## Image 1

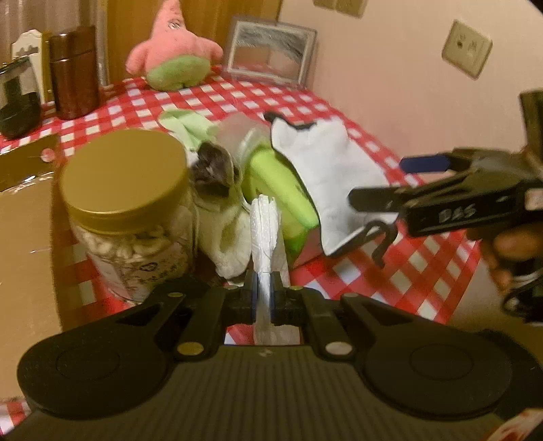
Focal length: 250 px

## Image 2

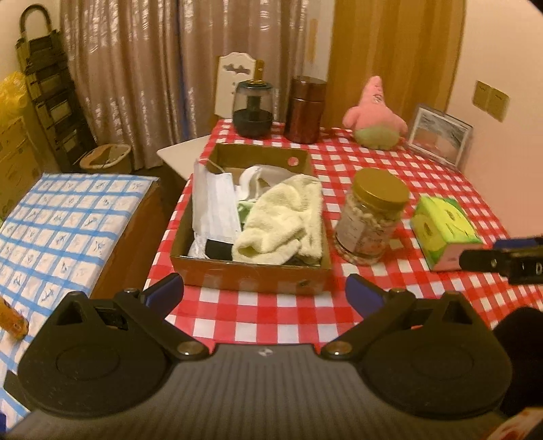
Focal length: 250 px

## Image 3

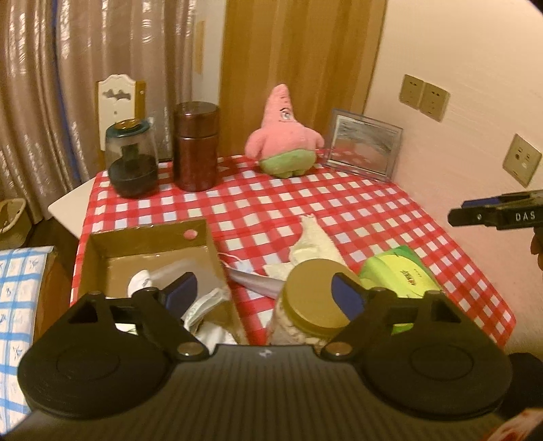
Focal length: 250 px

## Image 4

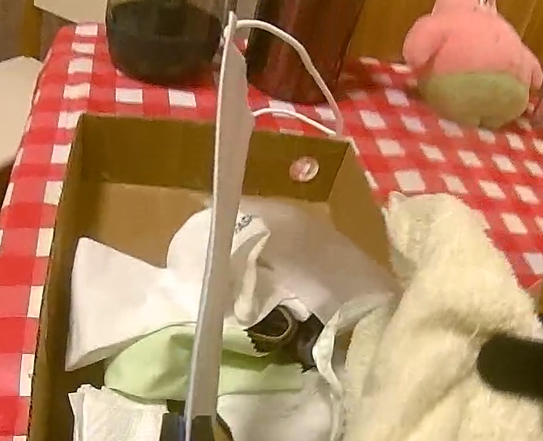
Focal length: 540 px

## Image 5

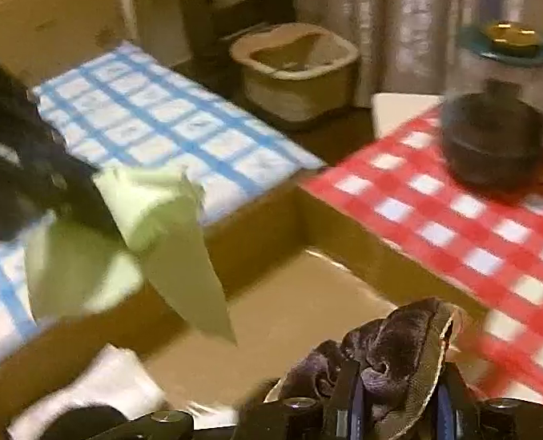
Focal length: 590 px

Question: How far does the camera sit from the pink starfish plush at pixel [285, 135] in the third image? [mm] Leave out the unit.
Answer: 593

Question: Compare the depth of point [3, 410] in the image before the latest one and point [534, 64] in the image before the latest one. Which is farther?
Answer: point [534, 64] in the image before the latest one

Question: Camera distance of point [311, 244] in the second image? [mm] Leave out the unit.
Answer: 370

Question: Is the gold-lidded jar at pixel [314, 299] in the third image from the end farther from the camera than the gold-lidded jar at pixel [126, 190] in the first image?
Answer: yes

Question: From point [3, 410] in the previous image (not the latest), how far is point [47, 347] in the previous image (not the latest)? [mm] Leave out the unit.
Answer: 62

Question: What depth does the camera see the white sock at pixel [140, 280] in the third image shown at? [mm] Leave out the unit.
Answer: 303

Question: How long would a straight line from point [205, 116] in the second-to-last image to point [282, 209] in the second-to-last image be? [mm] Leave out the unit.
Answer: 156

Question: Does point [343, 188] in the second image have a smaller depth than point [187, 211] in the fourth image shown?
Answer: no

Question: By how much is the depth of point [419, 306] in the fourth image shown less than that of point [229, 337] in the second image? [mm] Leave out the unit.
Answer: 134

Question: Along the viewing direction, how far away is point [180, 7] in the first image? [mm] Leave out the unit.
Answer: 438

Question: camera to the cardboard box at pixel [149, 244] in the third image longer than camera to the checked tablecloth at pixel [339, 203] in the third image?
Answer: no

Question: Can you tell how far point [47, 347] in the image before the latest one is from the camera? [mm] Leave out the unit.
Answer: 237

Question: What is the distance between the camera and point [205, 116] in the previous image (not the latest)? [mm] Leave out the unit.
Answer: 530

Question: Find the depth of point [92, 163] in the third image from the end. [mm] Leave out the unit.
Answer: 1309

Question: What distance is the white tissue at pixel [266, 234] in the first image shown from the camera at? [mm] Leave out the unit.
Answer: 151

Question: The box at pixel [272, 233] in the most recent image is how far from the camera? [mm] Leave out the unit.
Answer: 537

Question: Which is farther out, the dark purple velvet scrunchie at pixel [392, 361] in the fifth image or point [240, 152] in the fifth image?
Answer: point [240, 152] in the fifth image

